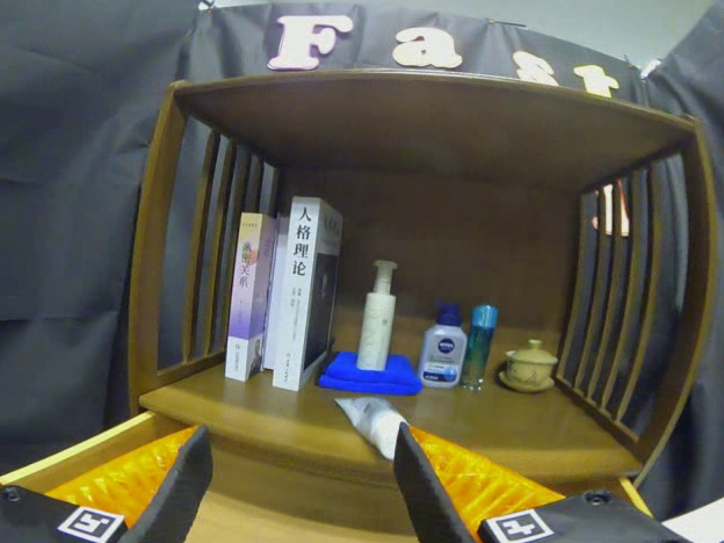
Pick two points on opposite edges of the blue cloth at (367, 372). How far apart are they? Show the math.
Physical size ≈ 12.5 cm
Edge pixels: (323, 370), (417, 376)
Size in pixels = √((417 − 323)² + (376 − 370)²) = 94 px
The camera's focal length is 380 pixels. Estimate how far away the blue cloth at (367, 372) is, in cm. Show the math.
Depth = focal length × physical size / size in pixels = 380 × 12.5 / 94 = 50.5 cm
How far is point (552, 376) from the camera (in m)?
0.525
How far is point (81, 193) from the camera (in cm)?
80.2
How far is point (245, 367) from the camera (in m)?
0.470
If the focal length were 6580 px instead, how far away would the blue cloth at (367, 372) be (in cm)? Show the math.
Depth = focal length × physical size / size in pixels = 6580 × 12.5 / 94 = 875.0 cm
